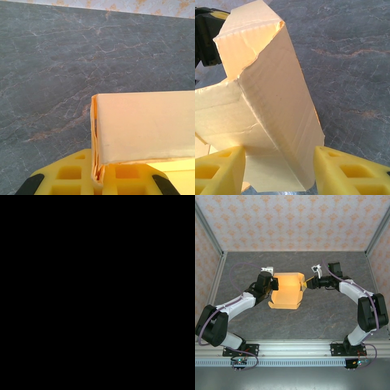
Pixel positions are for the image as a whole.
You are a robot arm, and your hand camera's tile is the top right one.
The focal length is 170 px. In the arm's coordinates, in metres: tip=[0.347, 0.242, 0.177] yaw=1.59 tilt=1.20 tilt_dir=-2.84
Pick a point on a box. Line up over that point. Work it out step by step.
Box: at (264, 109)
Spot straight below the gripper: (279, 153)
Gap right in the image ~ 0.013 m (measured parallel to the ground, though from here the point appears left of the landing spot)
Gap up in the image ~ 0.009 m
Image right, in the arm's axes = (cos(yaw), sin(yaw)) = (cos(1.59), sin(1.59)) = (-0.019, 1.000)
Image up, in the arm's axes = (-sin(yaw), cos(yaw)) = (-1.000, -0.019)
Move = gap right * image right + gap up * image up = 0.013 * (-0.019, 1.000) + 0.009 * (-1.000, -0.019) = (-0.009, 0.013) m
Target = tip + move = (0.347, 0.242) + (-0.009, 0.013) = (0.338, 0.255) m
Length of the move = sqrt((-0.009)**2 + 0.013**2) = 0.016 m
Lined up before the move (within 0.02 m)? 0.016 < 0.02, so yes
